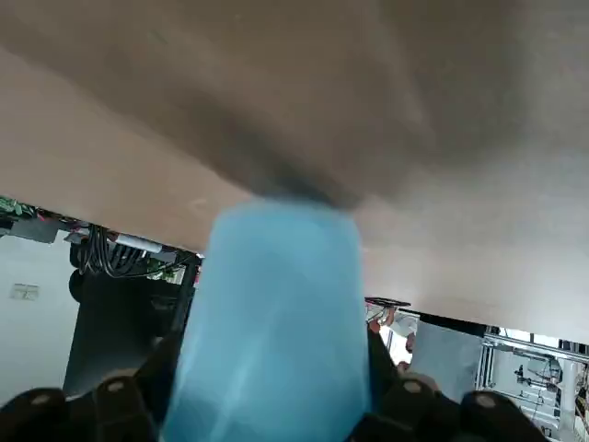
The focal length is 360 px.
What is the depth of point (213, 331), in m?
0.120
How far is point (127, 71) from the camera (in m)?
0.083
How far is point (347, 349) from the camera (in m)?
0.121
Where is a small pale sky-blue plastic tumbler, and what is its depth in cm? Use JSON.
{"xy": [272, 364], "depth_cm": 11.2}
